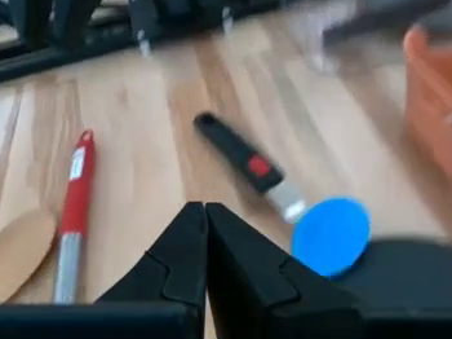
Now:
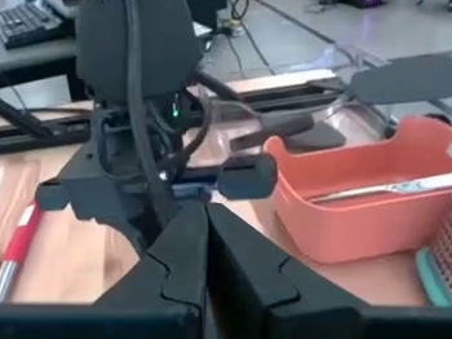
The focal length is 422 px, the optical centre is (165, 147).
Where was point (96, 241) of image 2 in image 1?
[170, 195]
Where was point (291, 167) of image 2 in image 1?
[433, 70]
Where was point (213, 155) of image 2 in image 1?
[300, 52]
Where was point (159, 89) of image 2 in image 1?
moved
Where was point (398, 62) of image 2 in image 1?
out of view
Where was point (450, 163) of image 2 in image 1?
out of view
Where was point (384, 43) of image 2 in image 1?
out of view
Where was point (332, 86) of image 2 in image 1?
out of view
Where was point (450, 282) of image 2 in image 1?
out of view
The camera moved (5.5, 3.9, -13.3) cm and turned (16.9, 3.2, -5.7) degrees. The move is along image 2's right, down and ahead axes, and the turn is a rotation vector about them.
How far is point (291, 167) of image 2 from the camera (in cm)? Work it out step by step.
Match in image 1: (433, 70)
Lens distortion: small
Without the rotation = (433, 70) rotated by (-16.9, -3.2, 5.7) degrees = (401, 221)
Shift in x = 401 - 291 = 110 px
Pixels from centre = 401 - 165 = 236 px
Depth = (focal length * move right - pixels from centre * move ahead) / shift = (422 * 5.5 - 236 * (-13.3)) / 110 = (2321 - (-3138.8)) / 110 = 5459.8 / 110 = 49.6 cm
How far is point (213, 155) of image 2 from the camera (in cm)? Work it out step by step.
Match in image 1: (300, 52)
Lens distortion: small
Without the rotation = (300, 52) rotated by (-16.9, -3.2, 5.7) degrees = (275, 191)
Shift in x = 275 - 213 = 62 px
Pixels from centre = 275 - 165 = 110 px
Depth = (focal length * move right - pixels from centre * move ahead) / shift = (422 * 5.5 - 110 * (-13.3)) / 62 = (2321 - (-1463)) / 62 = 3784 / 62 = 61.0 cm
